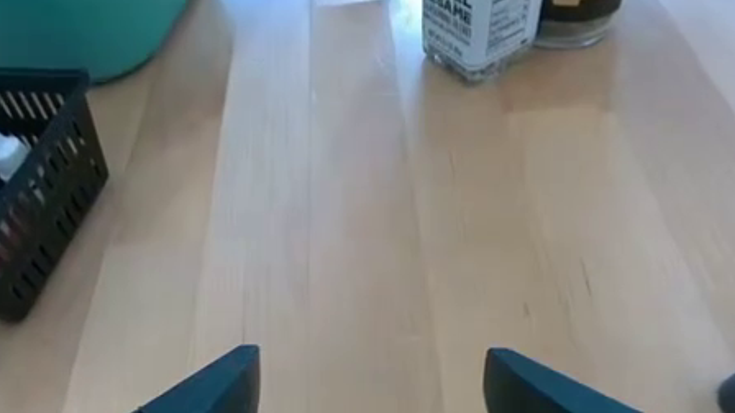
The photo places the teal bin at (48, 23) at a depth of 26.9 centimeters.
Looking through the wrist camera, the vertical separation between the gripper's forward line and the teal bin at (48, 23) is 8.6 centimeters up.
